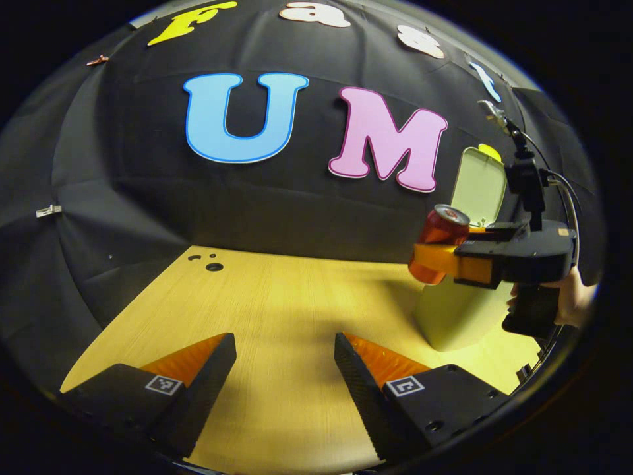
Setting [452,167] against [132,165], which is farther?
[452,167]

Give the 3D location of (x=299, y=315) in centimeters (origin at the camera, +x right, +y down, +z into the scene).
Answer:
(-3.5, 19.7, 44.4)

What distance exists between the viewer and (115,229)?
17.38 inches

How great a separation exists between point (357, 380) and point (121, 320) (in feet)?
1.569

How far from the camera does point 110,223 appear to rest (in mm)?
422

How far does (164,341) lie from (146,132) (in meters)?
0.616

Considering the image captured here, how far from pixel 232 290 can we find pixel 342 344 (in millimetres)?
422

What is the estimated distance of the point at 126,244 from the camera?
18.96 inches

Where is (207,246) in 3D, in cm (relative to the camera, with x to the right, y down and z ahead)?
(-36.5, 3.2, 64.0)

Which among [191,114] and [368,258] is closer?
[191,114]

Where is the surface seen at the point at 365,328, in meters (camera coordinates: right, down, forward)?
(0.118, 0.230, 0.428)

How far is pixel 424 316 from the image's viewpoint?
43.1 centimetres

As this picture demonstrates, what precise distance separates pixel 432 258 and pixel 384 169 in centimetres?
40.5

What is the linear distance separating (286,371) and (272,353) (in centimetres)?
5.1

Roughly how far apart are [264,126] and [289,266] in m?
0.472

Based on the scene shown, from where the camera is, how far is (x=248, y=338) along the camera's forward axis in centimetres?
34.6

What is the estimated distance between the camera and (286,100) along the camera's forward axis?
428mm

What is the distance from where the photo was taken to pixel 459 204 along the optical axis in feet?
1.299

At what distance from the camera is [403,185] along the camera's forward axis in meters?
0.580

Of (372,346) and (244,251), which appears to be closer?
(372,346)

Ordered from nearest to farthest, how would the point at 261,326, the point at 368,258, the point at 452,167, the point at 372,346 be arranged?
the point at 372,346
the point at 261,326
the point at 452,167
the point at 368,258

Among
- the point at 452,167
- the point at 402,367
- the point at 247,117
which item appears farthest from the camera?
the point at 452,167

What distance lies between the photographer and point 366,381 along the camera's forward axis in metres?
0.083
